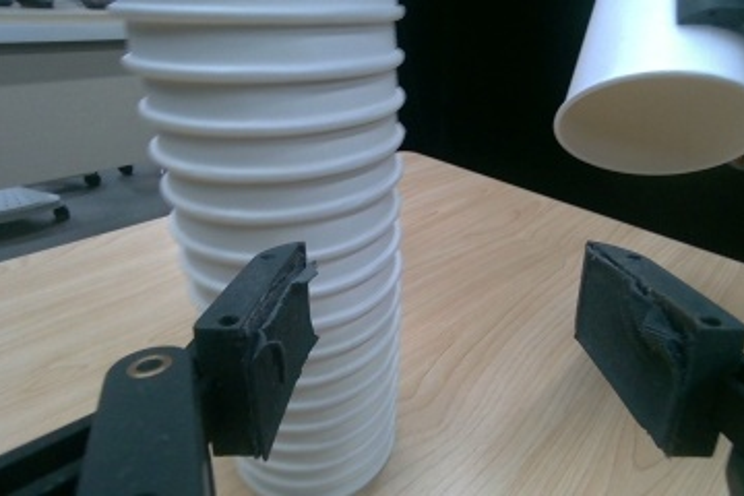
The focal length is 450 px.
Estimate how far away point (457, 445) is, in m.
0.247
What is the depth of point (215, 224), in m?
0.143
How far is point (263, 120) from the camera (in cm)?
12.5
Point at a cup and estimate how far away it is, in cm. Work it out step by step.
Location: (707, 108)
Endpoints: (645, 172), (697, 25)
Size in the image = sqrt((697 - 645)**2 + (172 - 25)**2) = 156 px
Actual size ~ 7.0 cm
Depth = focal length * actual size / size in the image = 450 * 7.0 / 156 = 20.2 cm
